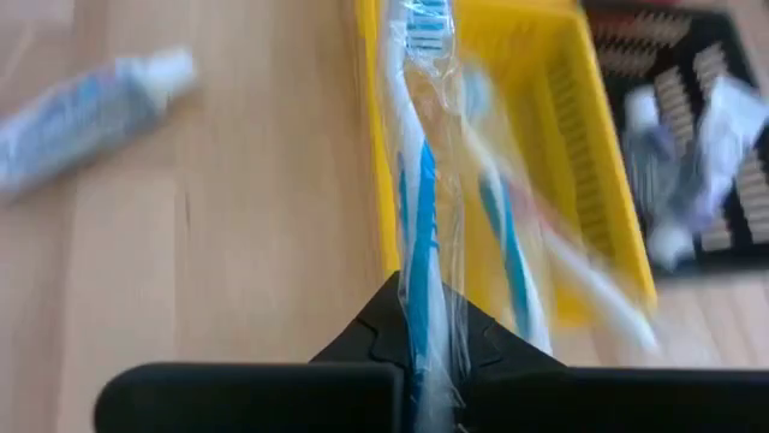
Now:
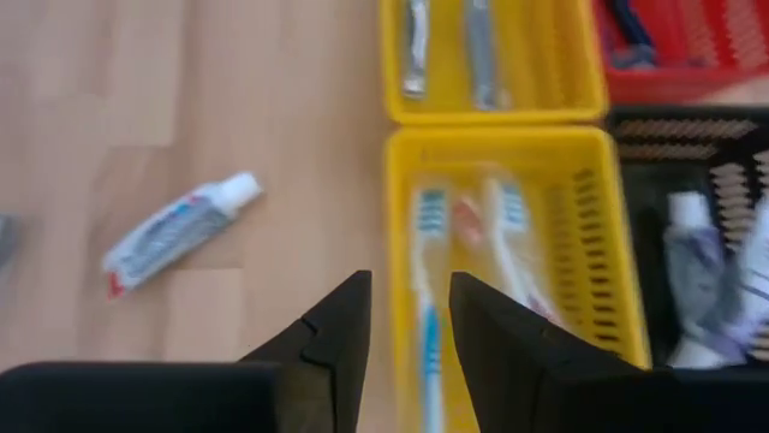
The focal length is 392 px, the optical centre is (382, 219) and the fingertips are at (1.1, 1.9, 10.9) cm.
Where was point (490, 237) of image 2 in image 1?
[460, 115]
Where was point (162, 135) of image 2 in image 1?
[57, 9]
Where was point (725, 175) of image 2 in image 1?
[668, 82]
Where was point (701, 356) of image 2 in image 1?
[672, 234]
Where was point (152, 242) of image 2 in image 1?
[49, 125]
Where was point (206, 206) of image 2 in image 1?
[124, 82]
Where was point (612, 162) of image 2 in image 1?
[589, 47]
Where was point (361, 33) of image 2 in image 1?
out of view
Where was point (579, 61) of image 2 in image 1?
out of view
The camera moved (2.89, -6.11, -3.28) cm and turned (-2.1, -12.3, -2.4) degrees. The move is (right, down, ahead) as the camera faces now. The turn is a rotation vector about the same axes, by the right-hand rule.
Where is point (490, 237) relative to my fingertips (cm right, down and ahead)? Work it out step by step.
Match in image 1: (460, 115)
Lens distortion: small
Without the rotation = (460, 115) rotated by (2.1, 12.3, 2.4) degrees = (559, 97)
Disparity in y = 97 - 237 = -140 px
Pixels from centre = 97 - 219 = -122 px
Depth = (focal length * move down - pixels from centre * move ahead) / disparity = (392 * (-6.11) - (-122) * (-3.28)) / (-140) = (-2395.12 - 400.16) / (-140) = -2795.28 / (-140) = 20.0 cm
Right of the camera = (x - centre x) * depth / focal length = (490 - 382) * 20.0 / 392 = 5.5 cm
Down from the camera = (y - centre y) * depth / focal length = (237 - 219) * 20.0 / 392 = 0.9 cm
From the fingertips = (right, down, depth) - fingertips = (5.5, 0.9, 20.0) - (1.1, 1.9, 10.9) = (4.4, -1.0, 9.1) cm
Between the fingers? no
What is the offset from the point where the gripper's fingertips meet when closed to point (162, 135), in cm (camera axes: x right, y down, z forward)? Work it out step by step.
Match in image 1: (57, 9)
Lens distortion: small
Without the rotation = (57, 9) rotated by (2.1, 12.3, 2.4) degrees = (182, 9)
Disparity in y = 9 - 135 = -126 px
Pixels from centre = 9 - 219 = -210 px
Depth = (focal length * move down - pixels from centre * move ahead) / disparity = (392 * (-6.11) - (-210) * (-3.28)) / (-126) = (-2395.12 - 688.8) / (-126) = -3083.92 / (-126) = 24.5 cm
Right of the camera: about -13.9 cm
Down from the camera: about -5.3 cm
From the fingertips = (right, down, depth) - fingertips = (-13.9, -5.3, 24.5) - (1.1, 1.9, 10.9) = (-15.0, -7.2, 13.6) cm
Between the fingers? no
